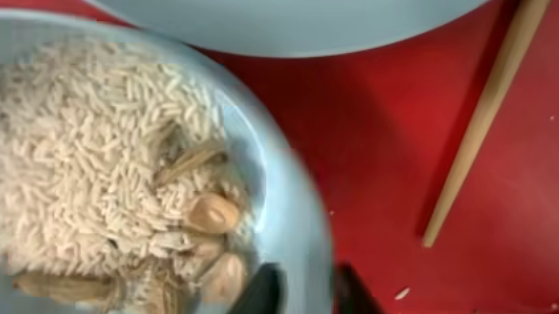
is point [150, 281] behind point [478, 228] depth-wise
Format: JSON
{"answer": false}

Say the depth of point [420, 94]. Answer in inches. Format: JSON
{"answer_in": 5.5}

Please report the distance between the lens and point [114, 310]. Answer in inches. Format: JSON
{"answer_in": 5.6}

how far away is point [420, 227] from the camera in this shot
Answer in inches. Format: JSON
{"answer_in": 6.4}

